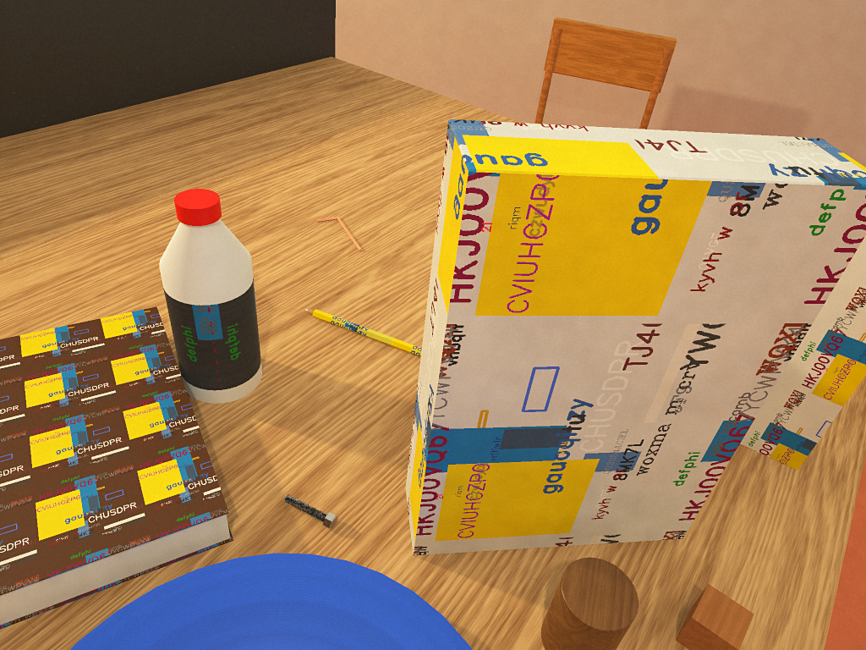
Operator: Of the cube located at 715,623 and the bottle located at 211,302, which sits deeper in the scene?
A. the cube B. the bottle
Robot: B
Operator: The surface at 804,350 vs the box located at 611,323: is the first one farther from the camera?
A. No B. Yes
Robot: B
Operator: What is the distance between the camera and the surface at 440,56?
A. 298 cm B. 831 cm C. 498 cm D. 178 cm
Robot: A
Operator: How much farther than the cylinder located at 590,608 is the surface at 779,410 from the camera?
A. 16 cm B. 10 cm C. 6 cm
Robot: A
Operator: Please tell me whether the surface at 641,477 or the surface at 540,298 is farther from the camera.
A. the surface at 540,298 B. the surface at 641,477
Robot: B
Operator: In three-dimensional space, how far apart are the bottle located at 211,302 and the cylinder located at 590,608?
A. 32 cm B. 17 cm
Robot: A
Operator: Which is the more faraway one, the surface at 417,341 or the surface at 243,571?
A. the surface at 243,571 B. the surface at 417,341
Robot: B
